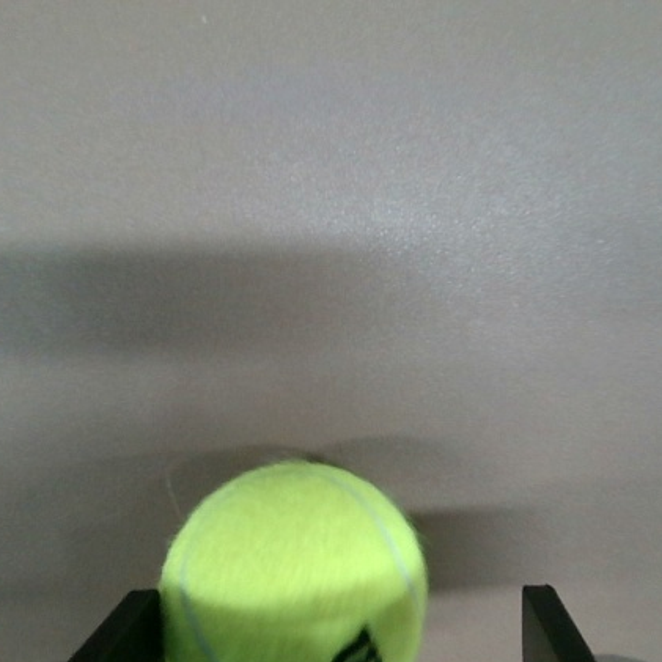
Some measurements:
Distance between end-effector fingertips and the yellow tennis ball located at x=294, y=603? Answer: 3.5cm
